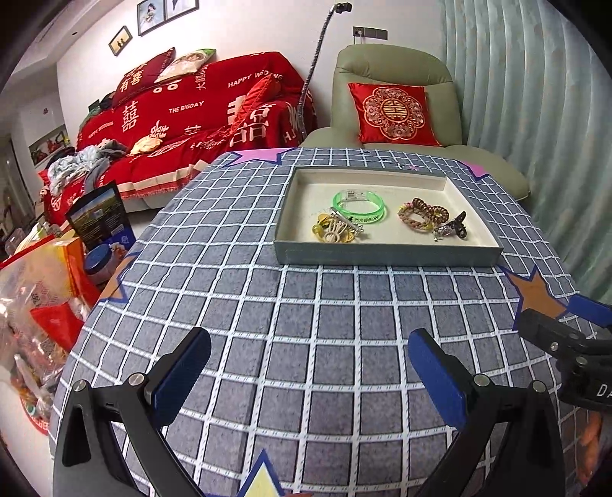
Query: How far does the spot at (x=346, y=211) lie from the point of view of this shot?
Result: 31.2 centimetres
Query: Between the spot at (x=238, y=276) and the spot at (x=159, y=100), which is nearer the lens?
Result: the spot at (x=238, y=276)
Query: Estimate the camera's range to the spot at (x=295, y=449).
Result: 13.5 centimetres
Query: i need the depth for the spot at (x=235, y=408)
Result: 15.9 centimetres
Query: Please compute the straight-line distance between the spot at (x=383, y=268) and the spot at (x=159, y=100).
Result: 203.2 centimetres
